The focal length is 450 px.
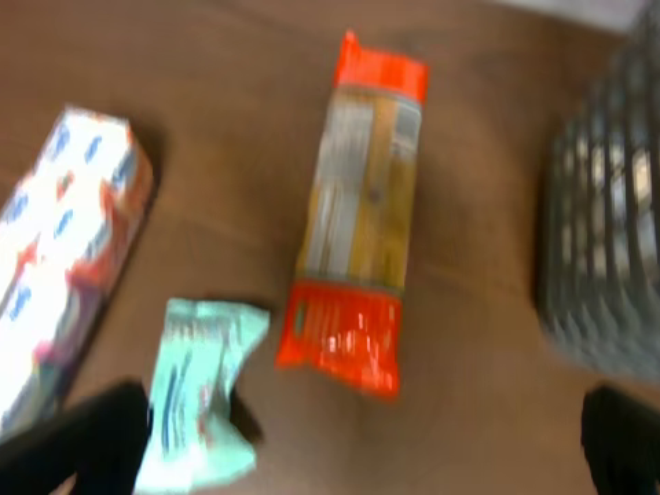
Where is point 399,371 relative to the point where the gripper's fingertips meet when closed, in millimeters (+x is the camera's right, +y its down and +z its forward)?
(48, 64, 252)

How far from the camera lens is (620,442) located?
0.07m

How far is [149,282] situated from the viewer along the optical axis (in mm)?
362

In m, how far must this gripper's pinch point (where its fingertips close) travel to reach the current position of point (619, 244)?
0.22

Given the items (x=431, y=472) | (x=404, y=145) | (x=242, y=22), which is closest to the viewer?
(x=431, y=472)

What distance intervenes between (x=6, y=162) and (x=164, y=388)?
251 millimetres

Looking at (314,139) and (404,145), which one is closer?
(404,145)

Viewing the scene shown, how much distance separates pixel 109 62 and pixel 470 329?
1.350 ft

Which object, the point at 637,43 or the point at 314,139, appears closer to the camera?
the point at 637,43

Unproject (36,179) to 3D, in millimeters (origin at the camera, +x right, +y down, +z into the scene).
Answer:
(-195, -45, 312)

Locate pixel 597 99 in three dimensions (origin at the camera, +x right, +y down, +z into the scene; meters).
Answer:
(0.195, -0.108, 0.308)

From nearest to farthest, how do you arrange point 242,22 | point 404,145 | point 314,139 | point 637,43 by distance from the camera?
point 637,43, point 404,145, point 314,139, point 242,22

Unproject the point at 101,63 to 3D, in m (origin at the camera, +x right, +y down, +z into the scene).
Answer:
(-0.214, -0.172, 0.434)

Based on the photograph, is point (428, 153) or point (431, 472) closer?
point (431, 472)

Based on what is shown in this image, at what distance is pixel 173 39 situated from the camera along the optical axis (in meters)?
0.45

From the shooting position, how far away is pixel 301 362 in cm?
33.6

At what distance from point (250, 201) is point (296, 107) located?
0.11 meters

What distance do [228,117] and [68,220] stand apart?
0.574ft

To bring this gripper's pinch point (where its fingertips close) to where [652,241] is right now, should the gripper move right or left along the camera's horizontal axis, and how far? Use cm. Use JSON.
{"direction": "right", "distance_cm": 15.4}

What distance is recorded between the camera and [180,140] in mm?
410

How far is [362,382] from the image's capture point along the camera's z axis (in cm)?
33.2

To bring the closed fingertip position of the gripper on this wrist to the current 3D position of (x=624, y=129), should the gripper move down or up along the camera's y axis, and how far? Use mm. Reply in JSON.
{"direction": "up", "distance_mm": 106}

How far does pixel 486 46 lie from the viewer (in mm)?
476

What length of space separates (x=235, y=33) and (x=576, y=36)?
0.38 m

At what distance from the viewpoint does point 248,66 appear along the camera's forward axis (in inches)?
17.49

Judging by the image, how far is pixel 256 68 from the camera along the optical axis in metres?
0.44

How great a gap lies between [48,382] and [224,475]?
0.416 ft
